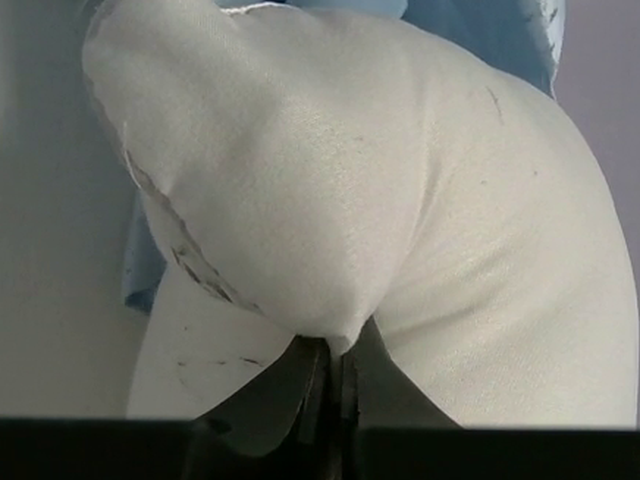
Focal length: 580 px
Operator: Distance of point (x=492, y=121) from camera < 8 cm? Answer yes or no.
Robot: No.
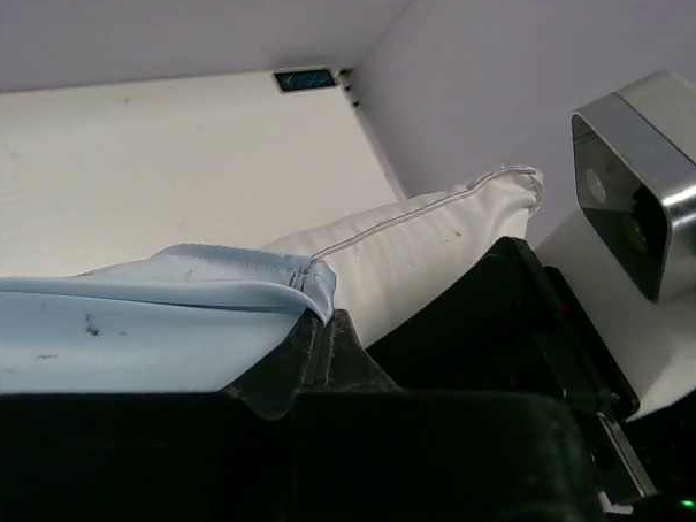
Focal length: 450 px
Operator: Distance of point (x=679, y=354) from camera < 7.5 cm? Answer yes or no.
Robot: No.
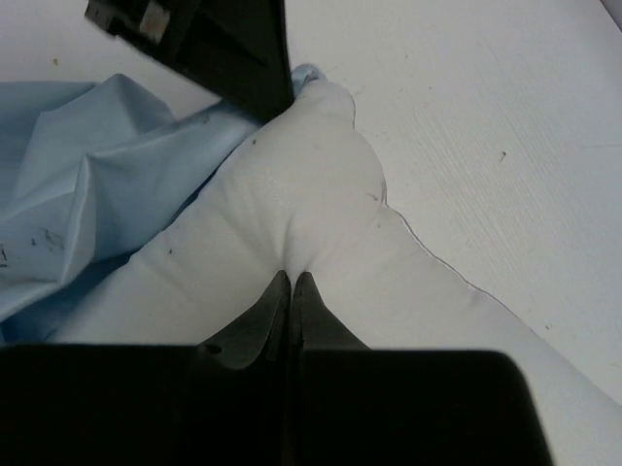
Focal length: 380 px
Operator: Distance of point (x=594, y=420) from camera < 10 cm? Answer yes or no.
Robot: No.
